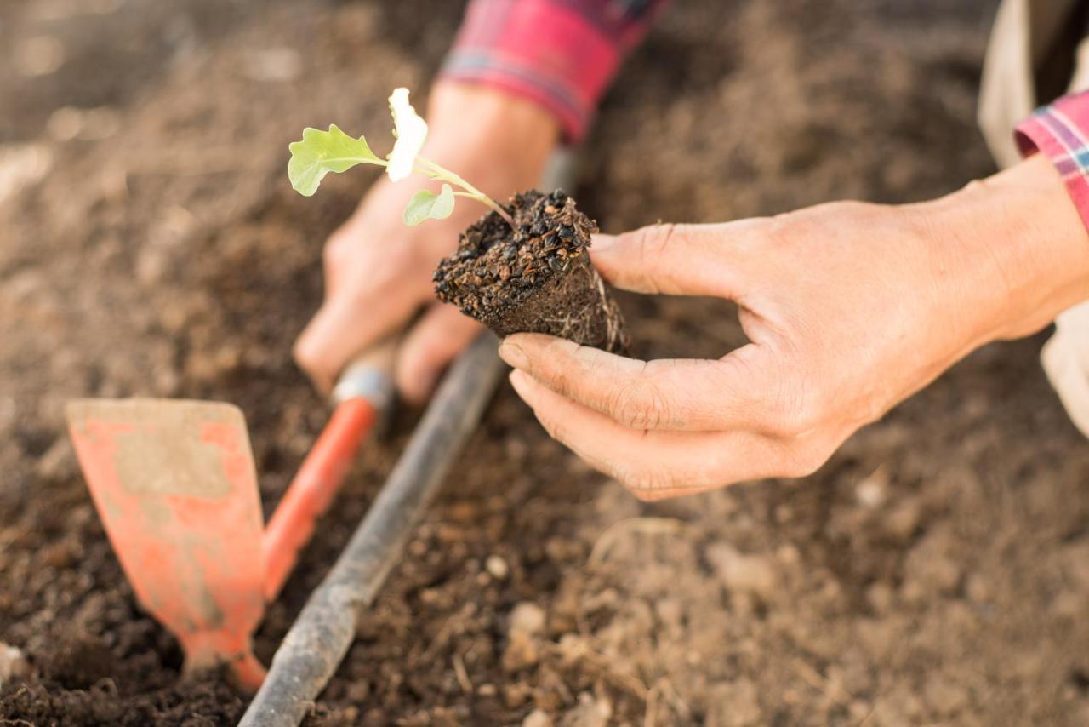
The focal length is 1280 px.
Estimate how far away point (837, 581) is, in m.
0.438
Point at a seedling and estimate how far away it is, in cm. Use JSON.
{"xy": [493, 249], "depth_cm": 33.3}
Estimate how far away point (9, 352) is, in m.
0.486
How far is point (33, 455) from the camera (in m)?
0.454
